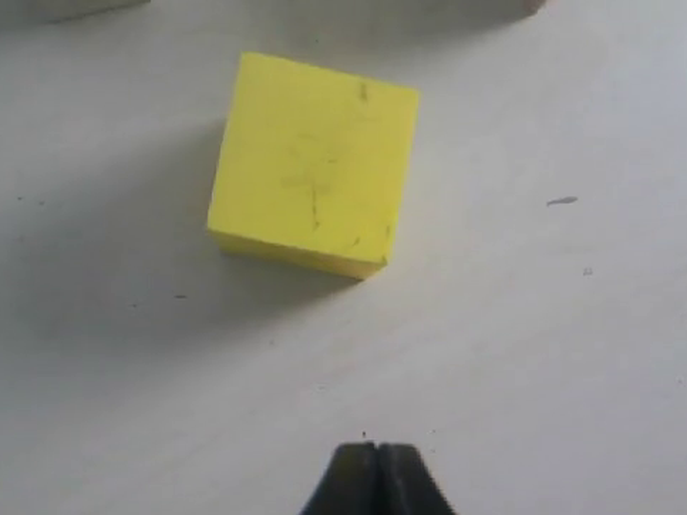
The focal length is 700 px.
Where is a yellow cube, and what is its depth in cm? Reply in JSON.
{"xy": [319, 138], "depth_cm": 23.1}
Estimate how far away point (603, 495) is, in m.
0.30
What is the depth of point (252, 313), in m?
0.28
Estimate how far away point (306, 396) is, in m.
0.29
